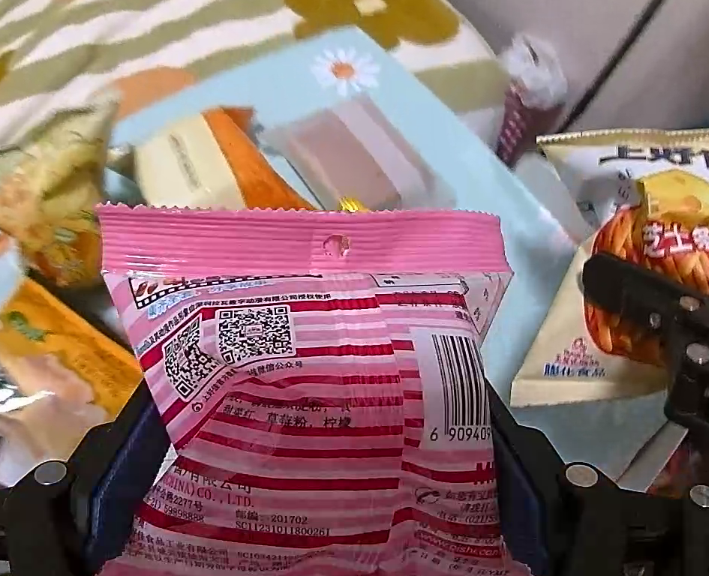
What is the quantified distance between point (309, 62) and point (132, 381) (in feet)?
0.92

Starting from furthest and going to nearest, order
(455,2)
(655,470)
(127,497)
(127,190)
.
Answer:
(455,2), (127,190), (655,470), (127,497)

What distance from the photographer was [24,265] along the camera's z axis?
211 mm

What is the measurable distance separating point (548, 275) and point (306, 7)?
0.59 m

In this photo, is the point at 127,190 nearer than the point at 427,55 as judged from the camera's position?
Yes

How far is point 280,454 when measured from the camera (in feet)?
0.28

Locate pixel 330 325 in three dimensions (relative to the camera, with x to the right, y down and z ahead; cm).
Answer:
(-0.5, 0.7, 8.9)

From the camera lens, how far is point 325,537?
91 millimetres

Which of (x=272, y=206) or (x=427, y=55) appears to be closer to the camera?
(x=272, y=206)

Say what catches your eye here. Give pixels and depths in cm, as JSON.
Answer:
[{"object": "pink striped foil snack bag", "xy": [306, 402], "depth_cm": 8.6}, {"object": "pale-blue daisy-print bench", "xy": [343, 64], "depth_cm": 33.9}]

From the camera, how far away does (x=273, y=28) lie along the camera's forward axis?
60.9 centimetres

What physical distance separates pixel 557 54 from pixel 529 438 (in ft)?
2.96

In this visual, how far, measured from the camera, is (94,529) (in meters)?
0.06

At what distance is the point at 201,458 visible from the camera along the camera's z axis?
0.273 feet

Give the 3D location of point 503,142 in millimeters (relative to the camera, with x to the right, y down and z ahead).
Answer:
(320, -303, 909)

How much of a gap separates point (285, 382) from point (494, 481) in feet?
0.15

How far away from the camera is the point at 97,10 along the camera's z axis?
0.59 meters

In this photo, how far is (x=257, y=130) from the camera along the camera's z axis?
30.6cm
